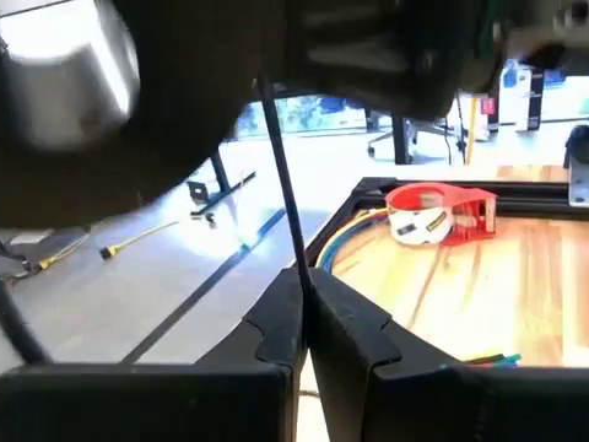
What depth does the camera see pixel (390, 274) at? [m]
0.505 meters.
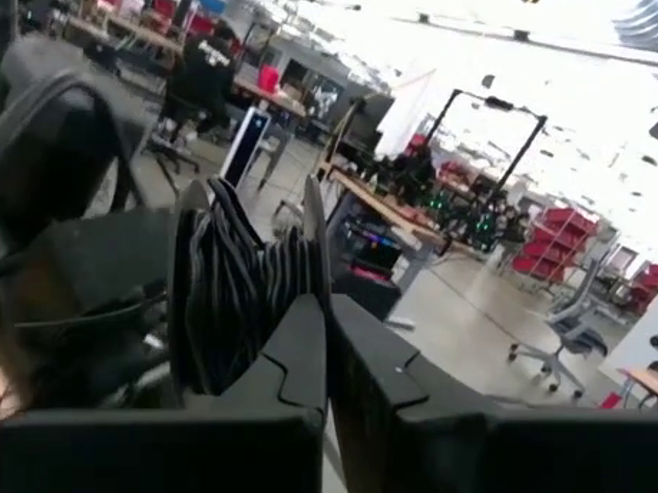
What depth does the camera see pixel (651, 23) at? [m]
3.543 meters.
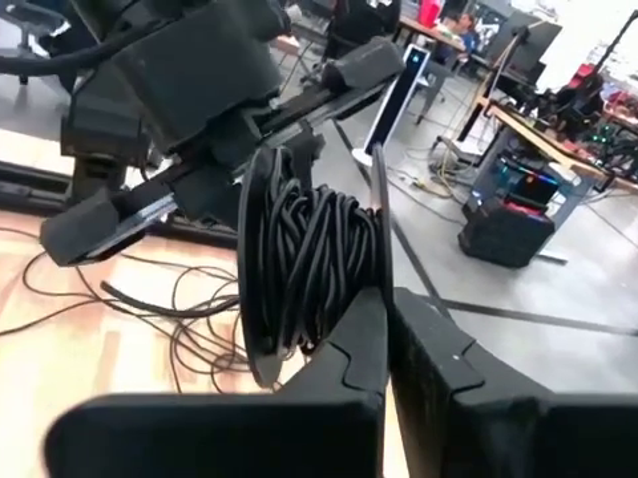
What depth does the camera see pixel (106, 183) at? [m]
0.516 meters.
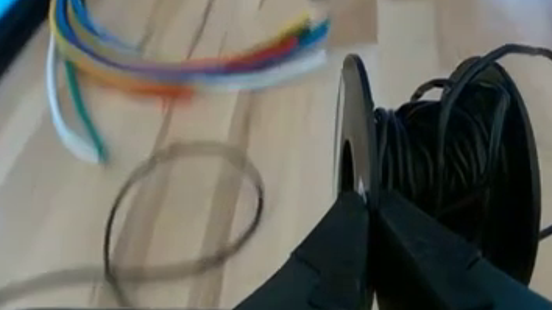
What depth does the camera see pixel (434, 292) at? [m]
0.062 meters.
